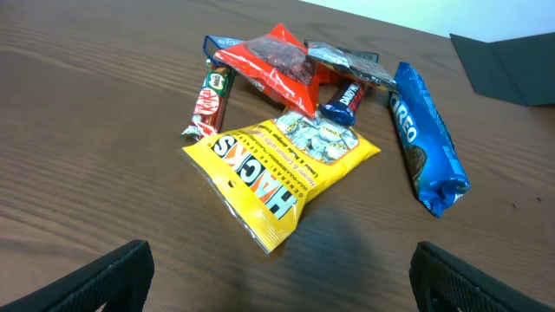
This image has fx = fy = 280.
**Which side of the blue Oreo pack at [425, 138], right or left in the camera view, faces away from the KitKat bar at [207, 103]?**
right

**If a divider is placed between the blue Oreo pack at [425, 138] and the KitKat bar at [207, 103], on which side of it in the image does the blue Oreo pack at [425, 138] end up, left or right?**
right

